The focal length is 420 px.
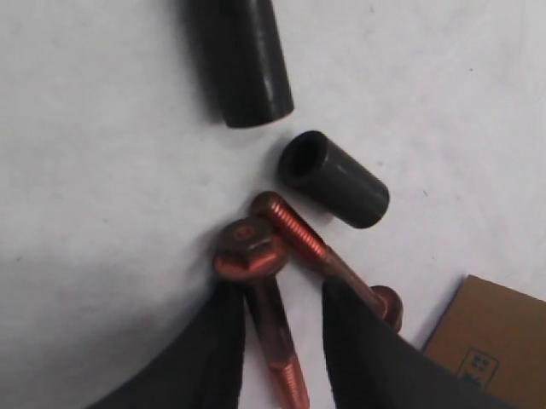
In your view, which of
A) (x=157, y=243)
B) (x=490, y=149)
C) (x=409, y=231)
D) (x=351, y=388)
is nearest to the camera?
(x=351, y=388)

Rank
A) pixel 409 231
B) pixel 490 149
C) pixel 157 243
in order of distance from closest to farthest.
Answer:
pixel 157 243
pixel 409 231
pixel 490 149

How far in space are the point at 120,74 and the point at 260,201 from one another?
47mm

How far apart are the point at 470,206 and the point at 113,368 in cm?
15.0

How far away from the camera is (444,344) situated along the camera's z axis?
0.597ft

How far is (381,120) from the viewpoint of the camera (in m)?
0.140

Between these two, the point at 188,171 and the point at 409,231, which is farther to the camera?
the point at 409,231

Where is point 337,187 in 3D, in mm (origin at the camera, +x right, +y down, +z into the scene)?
(17, 0, 115)

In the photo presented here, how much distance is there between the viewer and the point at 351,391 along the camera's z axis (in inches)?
3.19

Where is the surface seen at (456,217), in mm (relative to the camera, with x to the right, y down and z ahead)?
(75, 14, 176)

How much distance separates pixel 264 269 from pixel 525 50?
0.524 ft

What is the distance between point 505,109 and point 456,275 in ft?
0.248

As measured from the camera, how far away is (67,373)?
96 millimetres

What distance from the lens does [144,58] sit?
0.306 ft

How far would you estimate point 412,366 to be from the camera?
76 mm

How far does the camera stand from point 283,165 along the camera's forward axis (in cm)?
11.7

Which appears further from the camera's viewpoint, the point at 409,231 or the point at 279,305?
the point at 409,231

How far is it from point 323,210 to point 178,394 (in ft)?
0.246

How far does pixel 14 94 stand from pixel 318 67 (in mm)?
76

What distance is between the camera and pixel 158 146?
3.87 inches

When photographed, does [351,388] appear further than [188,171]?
No

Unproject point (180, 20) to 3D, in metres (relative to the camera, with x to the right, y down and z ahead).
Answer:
(-0.022, -0.038, 0.096)

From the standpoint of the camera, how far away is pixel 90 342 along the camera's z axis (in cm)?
9.8
